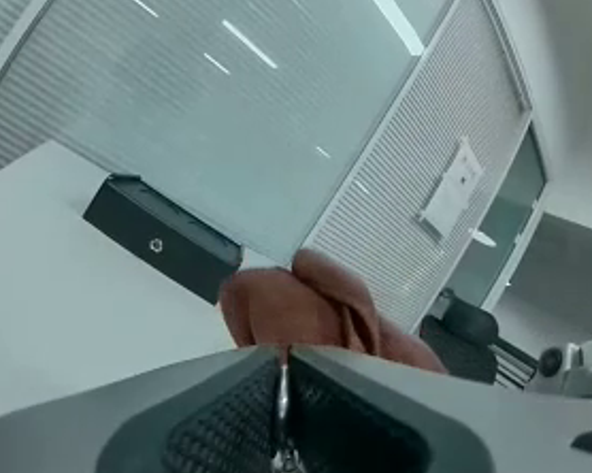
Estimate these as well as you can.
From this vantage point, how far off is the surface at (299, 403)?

107 mm

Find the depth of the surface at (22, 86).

579 mm

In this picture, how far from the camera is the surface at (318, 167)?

1112 mm

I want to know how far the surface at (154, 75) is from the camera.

732 mm

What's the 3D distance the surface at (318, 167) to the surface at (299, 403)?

1052 mm

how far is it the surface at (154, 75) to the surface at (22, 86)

343 mm

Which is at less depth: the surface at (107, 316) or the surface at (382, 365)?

the surface at (382, 365)

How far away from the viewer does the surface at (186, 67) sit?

763 mm

